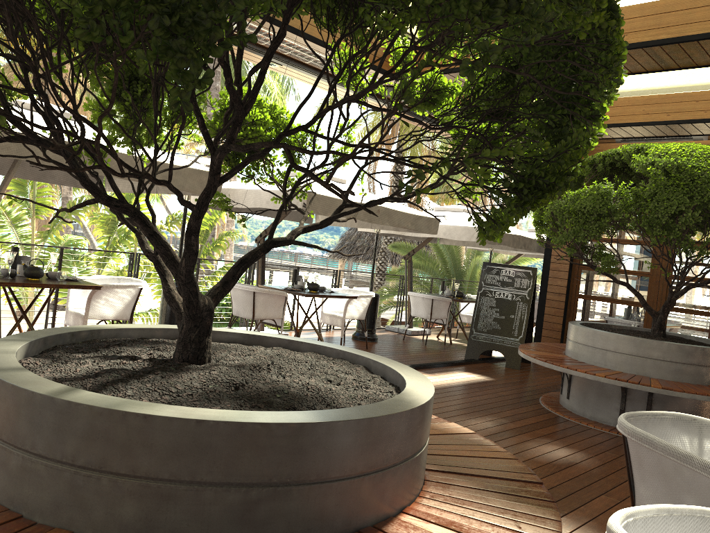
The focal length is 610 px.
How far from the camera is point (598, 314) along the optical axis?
934 centimetres

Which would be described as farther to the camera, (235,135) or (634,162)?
(634,162)

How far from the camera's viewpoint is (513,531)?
1877mm

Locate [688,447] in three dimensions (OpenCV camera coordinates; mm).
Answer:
(1429, 828, 2637)

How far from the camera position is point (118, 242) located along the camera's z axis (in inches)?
455

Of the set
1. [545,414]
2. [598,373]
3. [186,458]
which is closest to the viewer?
[186,458]

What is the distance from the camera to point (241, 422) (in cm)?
158

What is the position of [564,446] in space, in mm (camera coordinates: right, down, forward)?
(1639, 1498, 4805)

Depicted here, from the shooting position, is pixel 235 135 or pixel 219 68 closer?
pixel 235 135

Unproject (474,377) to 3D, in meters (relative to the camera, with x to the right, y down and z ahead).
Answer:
(1.42, 1.46, 7.28)

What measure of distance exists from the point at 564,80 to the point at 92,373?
1.79 meters

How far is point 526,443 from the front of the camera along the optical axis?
15.6ft

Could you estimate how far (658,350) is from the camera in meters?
5.41

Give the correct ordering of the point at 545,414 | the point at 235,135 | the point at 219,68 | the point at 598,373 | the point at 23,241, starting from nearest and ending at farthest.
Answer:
1. the point at 235,135
2. the point at 598,373
3. the point at 545,414
4. the point at 23,241
5. the point at 219,68

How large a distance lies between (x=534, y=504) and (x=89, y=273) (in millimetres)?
11827

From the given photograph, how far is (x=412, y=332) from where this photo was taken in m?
10.5

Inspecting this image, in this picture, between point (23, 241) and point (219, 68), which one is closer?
point (23, 241)

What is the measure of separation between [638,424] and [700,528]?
1.01m

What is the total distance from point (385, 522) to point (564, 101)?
4.61 ft

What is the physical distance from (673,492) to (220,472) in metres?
1.65

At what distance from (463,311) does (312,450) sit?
9585mm

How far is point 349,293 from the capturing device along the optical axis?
28.8 feet

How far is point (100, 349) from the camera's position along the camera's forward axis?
7.89 ft
